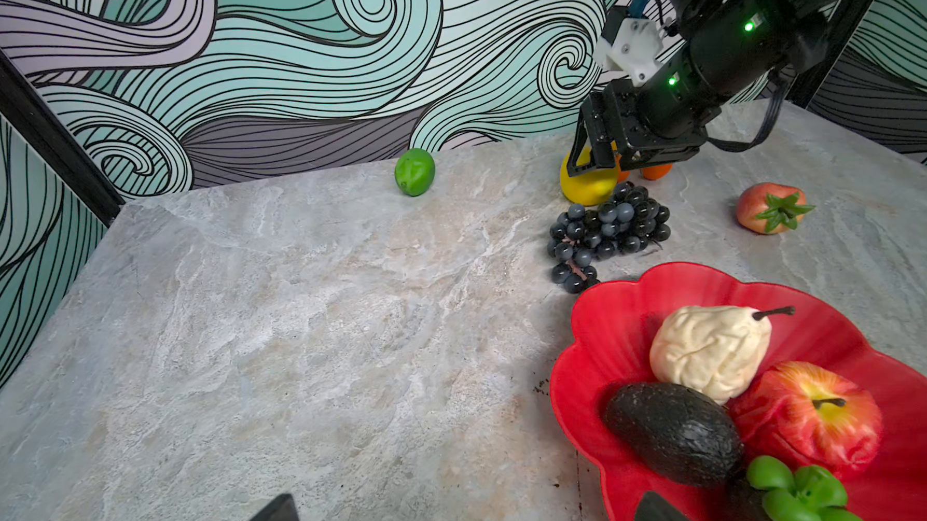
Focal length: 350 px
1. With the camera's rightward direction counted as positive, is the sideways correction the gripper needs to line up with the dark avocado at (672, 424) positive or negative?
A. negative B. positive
B
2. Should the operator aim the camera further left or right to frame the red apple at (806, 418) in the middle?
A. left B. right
B
